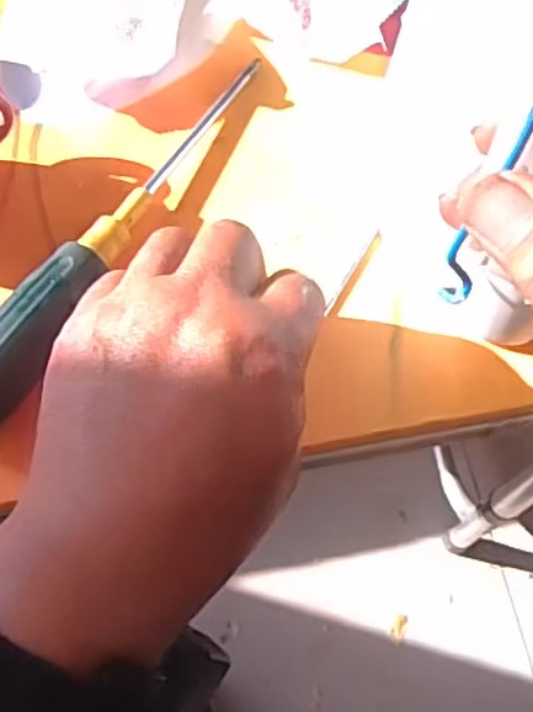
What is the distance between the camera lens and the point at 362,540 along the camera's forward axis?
32.17 inches

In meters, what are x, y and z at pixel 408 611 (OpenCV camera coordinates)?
(0.140, 0.253, 0.783)

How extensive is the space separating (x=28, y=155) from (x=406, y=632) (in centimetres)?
60.9

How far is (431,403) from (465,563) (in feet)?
1.786

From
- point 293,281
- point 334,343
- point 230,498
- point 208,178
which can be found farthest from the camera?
point 208,178

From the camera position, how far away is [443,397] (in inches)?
12.21

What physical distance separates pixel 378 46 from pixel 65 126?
0.157 meters

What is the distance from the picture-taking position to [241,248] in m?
0.266

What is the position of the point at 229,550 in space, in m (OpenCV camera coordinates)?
(-0.011, 0.058, 0.234)

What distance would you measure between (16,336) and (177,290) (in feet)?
0.271

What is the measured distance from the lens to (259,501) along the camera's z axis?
23.8 cm

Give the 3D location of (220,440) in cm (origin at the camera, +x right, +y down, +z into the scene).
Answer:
(-1.3, 2.4, 22.4)

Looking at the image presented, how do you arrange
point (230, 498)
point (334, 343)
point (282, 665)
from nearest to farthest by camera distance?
point (230, 498)
point (334, 343)
point (282, 665)

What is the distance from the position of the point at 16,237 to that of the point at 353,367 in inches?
6.42

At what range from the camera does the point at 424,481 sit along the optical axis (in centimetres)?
83.6

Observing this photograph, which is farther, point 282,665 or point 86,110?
point 282,665

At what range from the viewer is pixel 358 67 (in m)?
0.371

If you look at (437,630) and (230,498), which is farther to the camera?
(437,630)

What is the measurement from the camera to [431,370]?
31.5 centimetres

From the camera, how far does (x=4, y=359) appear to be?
0.287 metres

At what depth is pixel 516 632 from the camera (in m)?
0.779

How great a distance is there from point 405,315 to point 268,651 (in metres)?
0.542

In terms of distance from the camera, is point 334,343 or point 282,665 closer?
point 334,343
